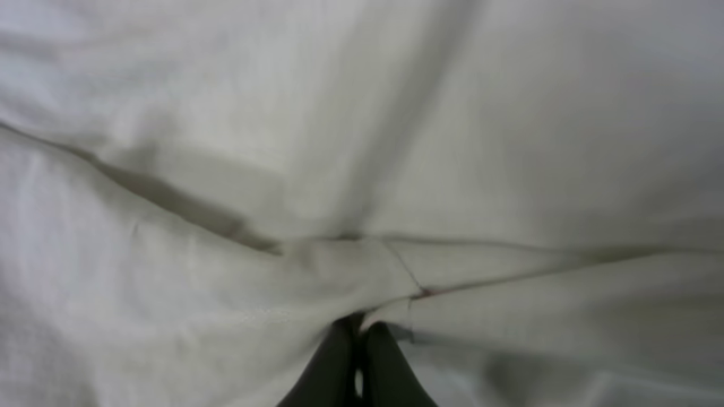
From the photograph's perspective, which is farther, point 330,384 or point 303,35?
point 303,35

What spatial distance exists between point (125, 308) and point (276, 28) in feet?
0.30

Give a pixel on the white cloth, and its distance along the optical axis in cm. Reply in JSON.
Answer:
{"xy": [454, 170], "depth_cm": 10.0}

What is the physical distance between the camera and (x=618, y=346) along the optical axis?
97 millimetres

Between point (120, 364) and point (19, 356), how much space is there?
0.03 meters

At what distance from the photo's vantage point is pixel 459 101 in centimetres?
9.9

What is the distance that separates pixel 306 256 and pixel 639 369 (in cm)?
9.5

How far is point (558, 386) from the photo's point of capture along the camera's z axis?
0.10 meters

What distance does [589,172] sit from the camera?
96 mm

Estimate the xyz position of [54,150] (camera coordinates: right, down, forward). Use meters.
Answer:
(-0.093, -0.016, 0.110)

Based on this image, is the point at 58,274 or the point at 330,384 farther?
the point at 58,274

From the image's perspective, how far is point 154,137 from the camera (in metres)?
0.11

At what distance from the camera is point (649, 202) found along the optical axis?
95 mm

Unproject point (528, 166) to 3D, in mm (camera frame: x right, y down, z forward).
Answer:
(44, -10, 98)

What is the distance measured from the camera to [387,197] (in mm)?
102

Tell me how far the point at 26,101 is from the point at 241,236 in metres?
0.08

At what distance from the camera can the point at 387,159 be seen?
0.10 m
